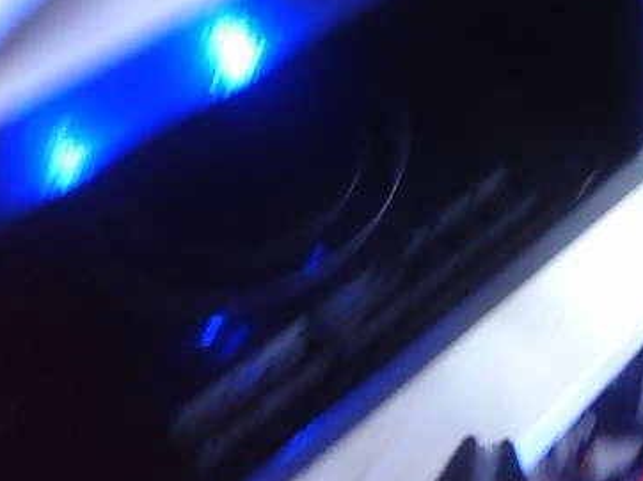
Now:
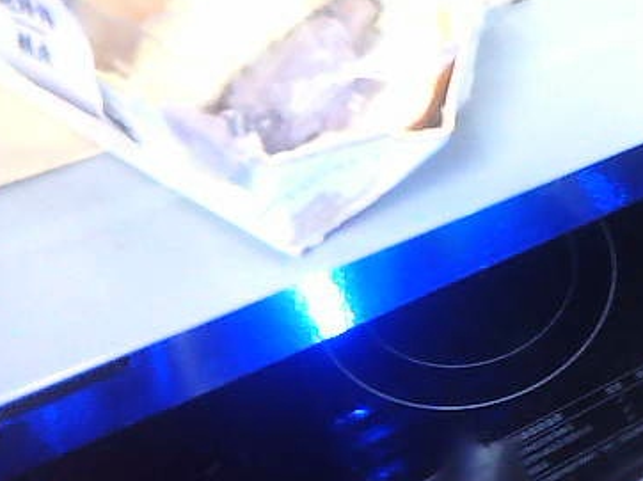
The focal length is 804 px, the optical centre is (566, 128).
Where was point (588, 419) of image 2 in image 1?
[402, 267]
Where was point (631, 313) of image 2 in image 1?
[428, 164]
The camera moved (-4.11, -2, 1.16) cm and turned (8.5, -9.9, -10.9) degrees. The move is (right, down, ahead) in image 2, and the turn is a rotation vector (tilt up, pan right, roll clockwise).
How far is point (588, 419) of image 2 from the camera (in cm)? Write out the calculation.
Same point in image 1: (402, 267)
Lens distortion: small
Without the rotation = (402, 267) rotated by (-8.5, 9.9, 10.9) degrees = (505, 368)
Disparity in x = 505 - 588 = -83 px
Pixels from centre = 505 - 566 = -61 px
Depth = (focal length * move right - pixels from centre * move ahead) / disparity = (804 * (-4.11) - (-61) * 1.16) / (-83) = (-3304.44 - (-70.76)) / (-83) = -3233.68 / (-83) = 39.0 cm
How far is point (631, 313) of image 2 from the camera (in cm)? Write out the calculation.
Same point in image 1: (428, 164)
Lens distortion: small
Without the rotation = (428, 164) rotated by (-8.5, 9.9, 10.9) degrees = (551, 269)
Disparity in x = 551 - 631 = -80 px
Pixels from centre = 551 - 566 = -15 px
Depth = (focal length * move right - pixels from centre * move ahead) / disparity = (804 * (-4.11) - (-15) * 1.16) / (-80) = (-3304.44 - (-17.4)) / (-80) = -3287.04 / (-80) = 41.1 cm
